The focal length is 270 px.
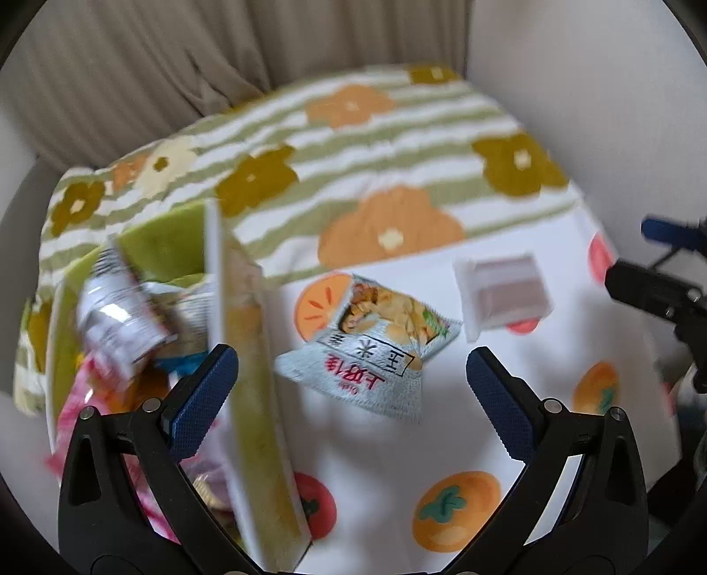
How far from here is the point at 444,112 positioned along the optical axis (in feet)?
2.273

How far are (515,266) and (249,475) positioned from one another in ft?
0.911

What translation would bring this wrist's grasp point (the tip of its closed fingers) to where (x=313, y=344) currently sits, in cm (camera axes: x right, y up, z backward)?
(-2.8, -1.8, -6.4)

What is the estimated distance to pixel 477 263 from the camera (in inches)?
9.63

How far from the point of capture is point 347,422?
8.75 inches

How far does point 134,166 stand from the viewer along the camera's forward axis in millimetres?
763

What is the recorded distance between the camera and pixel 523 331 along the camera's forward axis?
23.8 centimetres

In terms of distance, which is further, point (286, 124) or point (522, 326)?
point (286, 124)

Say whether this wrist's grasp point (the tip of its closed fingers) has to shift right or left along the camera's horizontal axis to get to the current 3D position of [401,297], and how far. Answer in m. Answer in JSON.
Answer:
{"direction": "right", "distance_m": 0.041}

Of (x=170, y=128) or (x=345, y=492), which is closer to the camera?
(x=345, y=492)

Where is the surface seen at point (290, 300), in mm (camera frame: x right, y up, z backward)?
(-65, -28, -279)

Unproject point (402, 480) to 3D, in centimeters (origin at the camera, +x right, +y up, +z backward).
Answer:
(4.5, -18.5, -18.8)

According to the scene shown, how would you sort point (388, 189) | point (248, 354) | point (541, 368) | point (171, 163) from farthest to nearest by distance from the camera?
1. point (171, 163)
2. point (388, 189)
3. point (541, 368)
4. point (248, 354)

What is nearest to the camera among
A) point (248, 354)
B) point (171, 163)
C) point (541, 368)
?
point (248, 354)

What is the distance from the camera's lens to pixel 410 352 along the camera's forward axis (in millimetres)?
186

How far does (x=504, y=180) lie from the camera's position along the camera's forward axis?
0.541 m

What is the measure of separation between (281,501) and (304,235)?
48.5 cm

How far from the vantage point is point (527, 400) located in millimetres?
66

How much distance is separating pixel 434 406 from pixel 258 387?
0.155m

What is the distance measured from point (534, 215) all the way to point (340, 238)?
1.401 ft

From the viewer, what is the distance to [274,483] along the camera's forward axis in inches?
5.85

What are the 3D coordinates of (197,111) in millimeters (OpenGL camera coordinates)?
(-621, 648, -821)

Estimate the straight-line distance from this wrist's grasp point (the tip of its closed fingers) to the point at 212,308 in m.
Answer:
0.087

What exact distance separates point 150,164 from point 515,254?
3.629 feet

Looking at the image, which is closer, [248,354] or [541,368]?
[248,354]

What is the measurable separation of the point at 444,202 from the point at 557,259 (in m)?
0.318

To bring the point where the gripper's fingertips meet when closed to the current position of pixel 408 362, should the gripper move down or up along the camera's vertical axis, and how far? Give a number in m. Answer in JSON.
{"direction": "down", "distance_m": 0.029}
